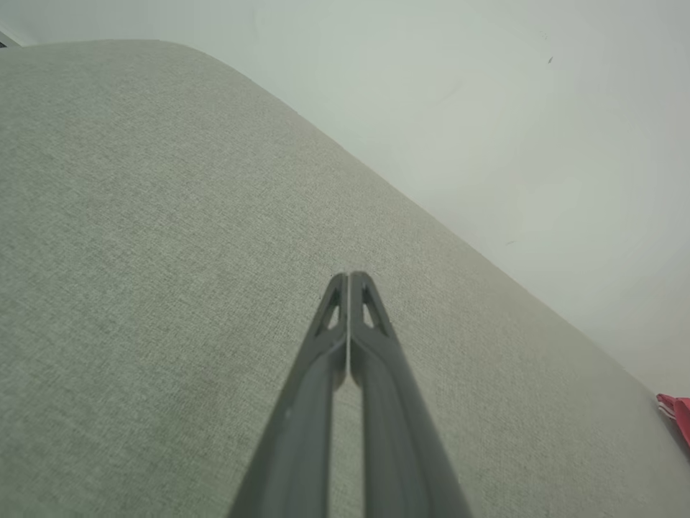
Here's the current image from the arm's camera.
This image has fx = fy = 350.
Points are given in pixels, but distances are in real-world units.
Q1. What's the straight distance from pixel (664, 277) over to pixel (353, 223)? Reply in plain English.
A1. The real-world distance between pixel (664, 277) and pixel (353, 223) is approximately 68.8 cm.

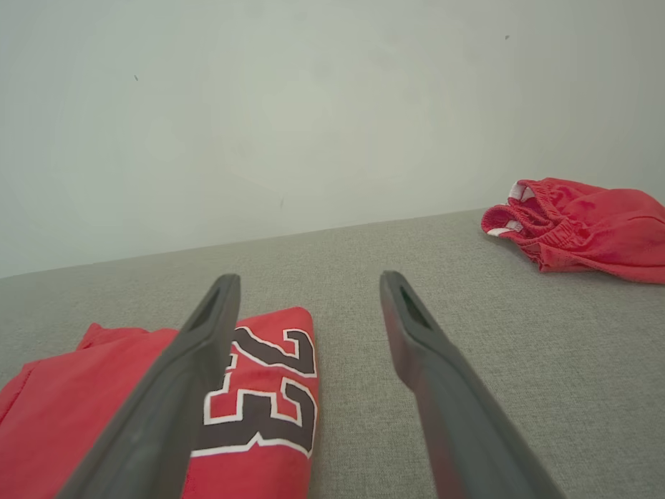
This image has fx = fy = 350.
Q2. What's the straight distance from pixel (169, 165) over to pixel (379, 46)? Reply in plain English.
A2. The real-world distance between pixel (169, 165) and pixel (379, 46) is approximately 39.7 cm.

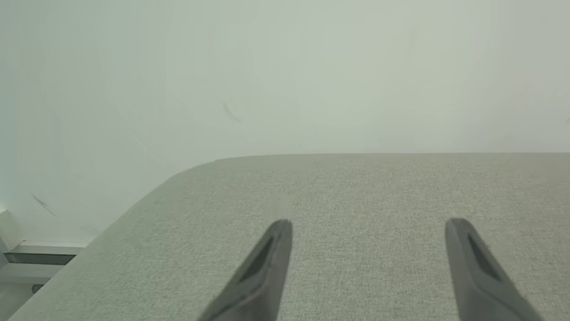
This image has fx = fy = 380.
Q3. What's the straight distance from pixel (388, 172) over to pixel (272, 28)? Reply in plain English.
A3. The real-world distance between pixel (388, 172) and pixel (272, 28) is approximately 33.5 cm.

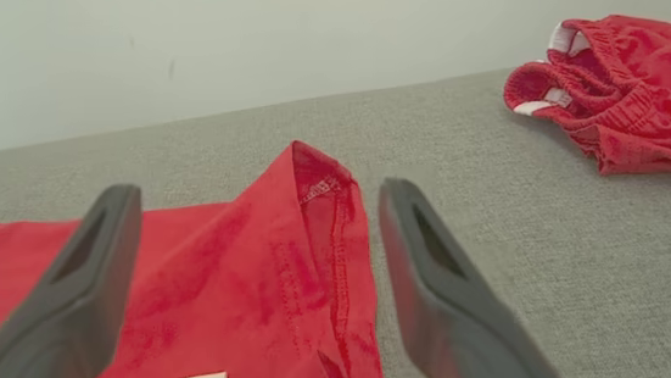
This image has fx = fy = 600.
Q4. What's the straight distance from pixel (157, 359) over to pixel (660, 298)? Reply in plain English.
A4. The real-world distance between pixel (157, 359) and pixel (660, 298) is approximately 19.9 cm.

